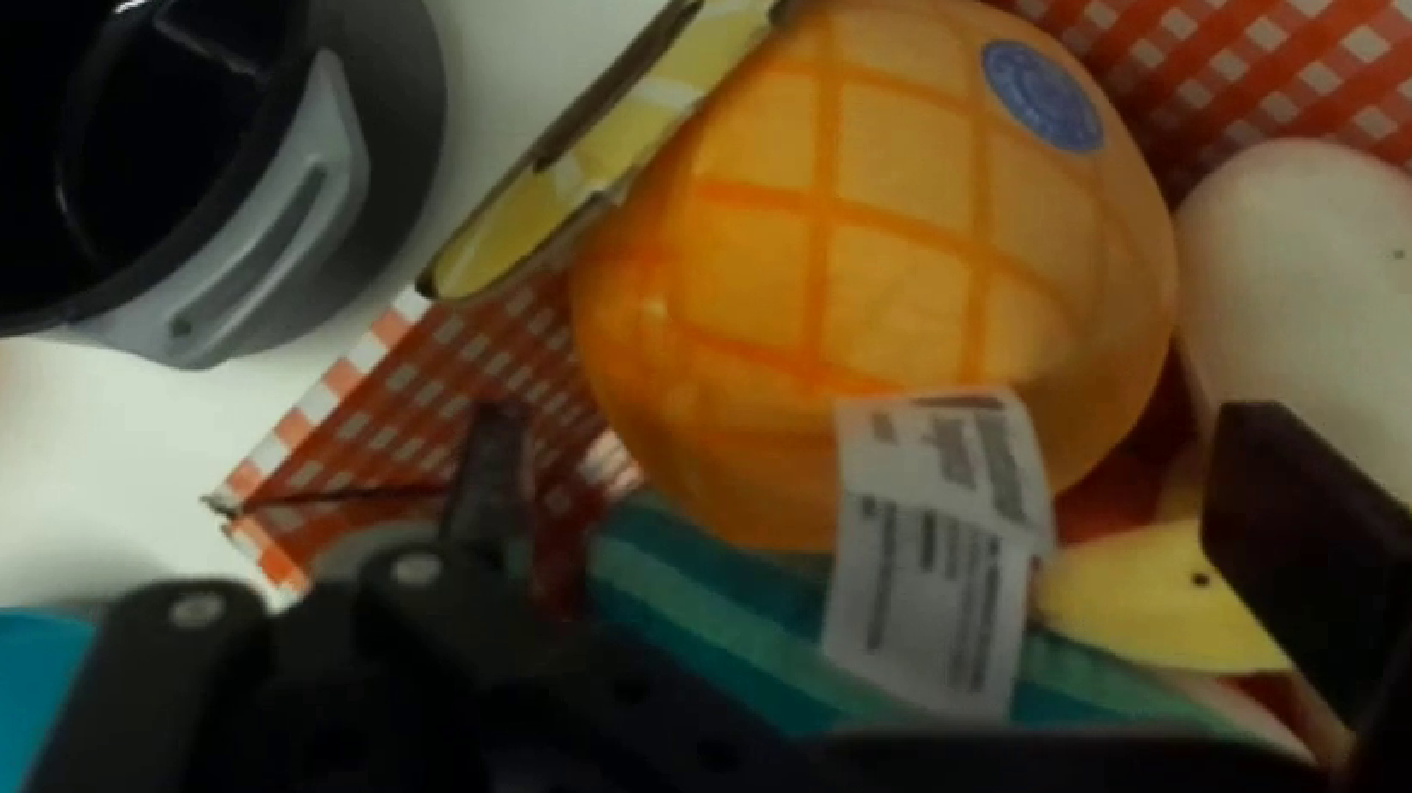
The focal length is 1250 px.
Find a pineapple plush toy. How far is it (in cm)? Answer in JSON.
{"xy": [876, 248], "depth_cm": 14.7}
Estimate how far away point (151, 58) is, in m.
0.299
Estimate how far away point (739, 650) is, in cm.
20.0
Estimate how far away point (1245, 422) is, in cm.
14.9
